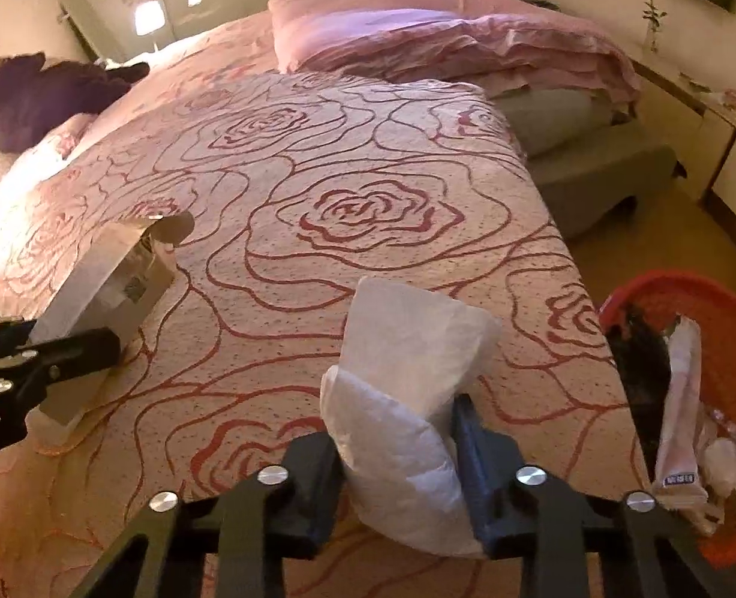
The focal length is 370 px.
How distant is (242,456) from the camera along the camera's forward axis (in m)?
0.12

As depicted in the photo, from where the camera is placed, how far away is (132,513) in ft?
0.36

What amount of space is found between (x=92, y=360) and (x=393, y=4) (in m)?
0.95

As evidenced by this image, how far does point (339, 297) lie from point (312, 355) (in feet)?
0.09

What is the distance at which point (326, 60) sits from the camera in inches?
20.86

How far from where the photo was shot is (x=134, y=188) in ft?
0.81

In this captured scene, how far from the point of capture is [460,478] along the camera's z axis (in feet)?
0.30

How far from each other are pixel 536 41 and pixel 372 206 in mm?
696

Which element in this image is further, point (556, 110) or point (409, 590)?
point (556, 110)

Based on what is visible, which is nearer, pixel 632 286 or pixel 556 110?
pixel 632 286

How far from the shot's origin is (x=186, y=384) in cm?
14.2

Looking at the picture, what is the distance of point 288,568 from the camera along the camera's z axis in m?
0.10

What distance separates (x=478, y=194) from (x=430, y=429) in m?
0.14

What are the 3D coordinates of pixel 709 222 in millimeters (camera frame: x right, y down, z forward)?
(1269, -318, 919)

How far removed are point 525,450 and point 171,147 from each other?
341mm

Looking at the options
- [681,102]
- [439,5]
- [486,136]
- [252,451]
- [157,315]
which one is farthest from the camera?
[681,102]

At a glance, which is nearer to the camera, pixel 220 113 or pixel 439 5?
pixel 220 113

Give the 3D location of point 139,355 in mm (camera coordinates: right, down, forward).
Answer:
(-111, 25, 153)

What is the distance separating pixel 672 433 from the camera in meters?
0.15

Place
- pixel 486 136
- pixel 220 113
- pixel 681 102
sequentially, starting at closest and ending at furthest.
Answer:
pixel 486 136 < pixel 220 113 < pixel 681 102

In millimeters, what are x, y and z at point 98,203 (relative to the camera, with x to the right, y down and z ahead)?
(-231, -83, 246)

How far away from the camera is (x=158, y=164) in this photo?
26.1 cm

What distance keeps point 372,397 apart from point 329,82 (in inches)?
14.50
